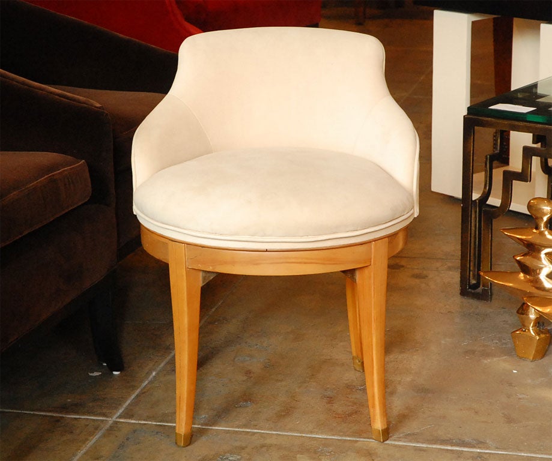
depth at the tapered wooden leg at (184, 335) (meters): 2.03
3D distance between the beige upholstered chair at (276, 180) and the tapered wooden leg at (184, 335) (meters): 0.32
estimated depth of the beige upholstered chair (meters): 1.95
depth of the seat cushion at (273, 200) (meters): 1.89
